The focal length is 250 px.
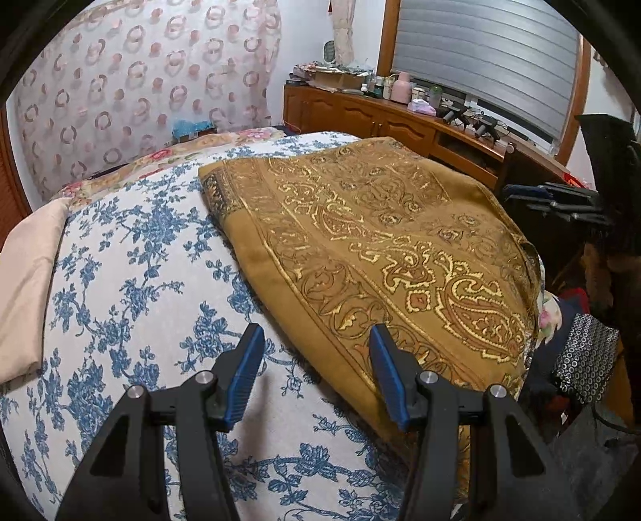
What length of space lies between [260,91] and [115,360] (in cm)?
223.9

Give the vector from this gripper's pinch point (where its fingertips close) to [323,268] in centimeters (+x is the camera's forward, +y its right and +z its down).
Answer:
(3.3, 0.4, -3.3)

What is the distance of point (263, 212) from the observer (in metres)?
0.210

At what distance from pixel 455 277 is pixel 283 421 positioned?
0.446 ft

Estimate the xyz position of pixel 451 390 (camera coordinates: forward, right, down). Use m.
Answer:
(0.066, 0.045, 0.041)

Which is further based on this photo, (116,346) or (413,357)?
(116,346)

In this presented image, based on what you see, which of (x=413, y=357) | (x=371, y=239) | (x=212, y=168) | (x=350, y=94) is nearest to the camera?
(x=413, y=357)

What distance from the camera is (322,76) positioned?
144.0 centimetres

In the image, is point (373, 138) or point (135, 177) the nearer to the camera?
point (373, 138)

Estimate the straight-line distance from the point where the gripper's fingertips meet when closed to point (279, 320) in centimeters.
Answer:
3.2

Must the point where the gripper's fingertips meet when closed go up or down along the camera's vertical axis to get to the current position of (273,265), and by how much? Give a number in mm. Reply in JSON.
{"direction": "up", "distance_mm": 35}

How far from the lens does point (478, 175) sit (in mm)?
961

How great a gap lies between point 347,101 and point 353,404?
5.780ft

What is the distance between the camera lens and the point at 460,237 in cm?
17.5

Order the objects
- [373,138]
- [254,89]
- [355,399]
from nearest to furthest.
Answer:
[355,399], [373,138], [254,89]

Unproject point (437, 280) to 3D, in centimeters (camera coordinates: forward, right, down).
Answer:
(14.2, 7.5, 0.9)

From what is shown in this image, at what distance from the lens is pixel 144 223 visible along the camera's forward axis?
0.222m

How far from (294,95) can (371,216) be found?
213.2 centimetres

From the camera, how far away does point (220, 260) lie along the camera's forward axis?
0.196 meters

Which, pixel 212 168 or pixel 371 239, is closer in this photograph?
pixel 371 239

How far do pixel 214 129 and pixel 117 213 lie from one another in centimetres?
172.3

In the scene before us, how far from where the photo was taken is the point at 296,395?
129 mm

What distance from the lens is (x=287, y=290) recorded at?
0.508 feet

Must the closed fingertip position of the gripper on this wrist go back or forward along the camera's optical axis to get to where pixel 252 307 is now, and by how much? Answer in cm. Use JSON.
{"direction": "forward", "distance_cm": 3.8}

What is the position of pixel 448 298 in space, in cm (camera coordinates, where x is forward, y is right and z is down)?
(13.1, 7.8, 1.9)

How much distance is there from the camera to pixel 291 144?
15.75 inches

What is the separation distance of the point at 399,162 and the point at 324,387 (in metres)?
0.280
